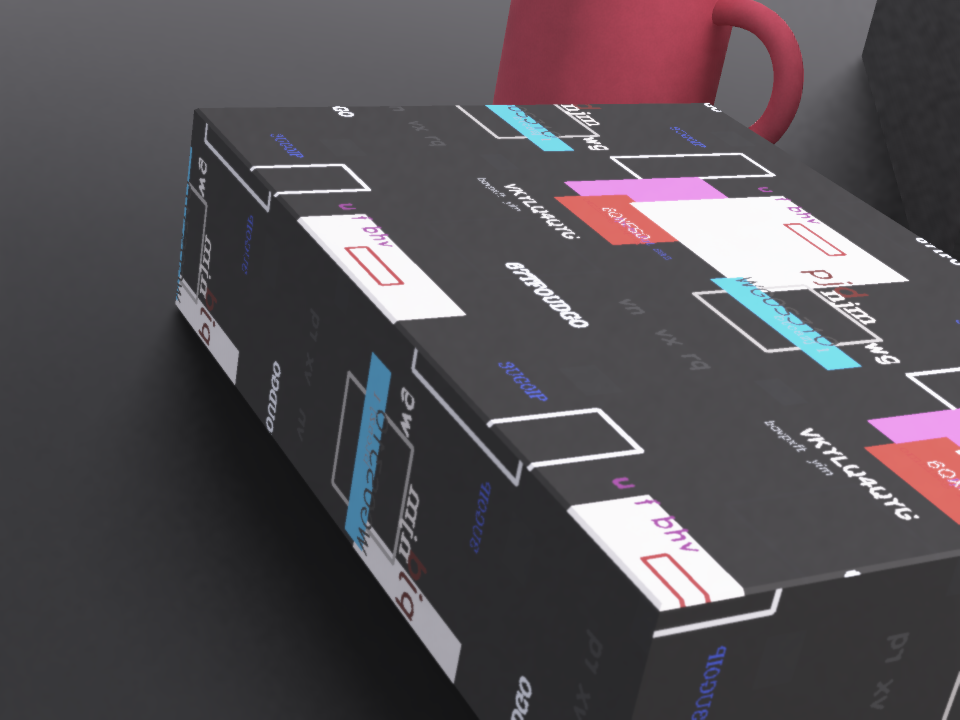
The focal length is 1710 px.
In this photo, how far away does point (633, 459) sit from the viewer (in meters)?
0.307

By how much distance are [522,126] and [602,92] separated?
0.124 m

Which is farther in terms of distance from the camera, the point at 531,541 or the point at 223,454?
the point at 223,454

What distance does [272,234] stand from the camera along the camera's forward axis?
0.393m

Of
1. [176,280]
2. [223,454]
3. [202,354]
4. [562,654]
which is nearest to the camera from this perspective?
[562,654]

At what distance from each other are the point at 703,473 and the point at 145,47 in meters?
0.401

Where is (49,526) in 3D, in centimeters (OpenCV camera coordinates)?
(-9.0, 3.5, 35.7)

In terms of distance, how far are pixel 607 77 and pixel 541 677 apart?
31.5 centimetres

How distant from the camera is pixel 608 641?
11.07 inches

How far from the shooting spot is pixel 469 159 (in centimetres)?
43.1

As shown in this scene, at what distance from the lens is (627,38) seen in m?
0.569

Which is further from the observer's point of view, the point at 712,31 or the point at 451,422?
the point at 712,31

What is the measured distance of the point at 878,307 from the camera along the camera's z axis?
39.0cm

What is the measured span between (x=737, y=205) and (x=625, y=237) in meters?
0.046

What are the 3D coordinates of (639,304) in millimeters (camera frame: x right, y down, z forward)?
(34, -12, 369)

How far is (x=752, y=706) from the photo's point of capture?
29.1cm

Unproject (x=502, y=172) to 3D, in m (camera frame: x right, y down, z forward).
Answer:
(0.006, -0.047, 0.427)

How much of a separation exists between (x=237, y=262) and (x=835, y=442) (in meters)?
0.159

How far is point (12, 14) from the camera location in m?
0.653

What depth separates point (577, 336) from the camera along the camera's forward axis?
13.75 inches

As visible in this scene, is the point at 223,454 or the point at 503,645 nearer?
the point at 503,645

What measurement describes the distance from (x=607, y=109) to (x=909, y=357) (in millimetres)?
149

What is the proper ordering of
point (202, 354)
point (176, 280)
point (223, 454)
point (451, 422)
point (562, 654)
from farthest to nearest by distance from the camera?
1. point (176, 280)
2. point (202, 354)
3. point (223, 454)
4. point (451, 422)
5. point (562, 654)
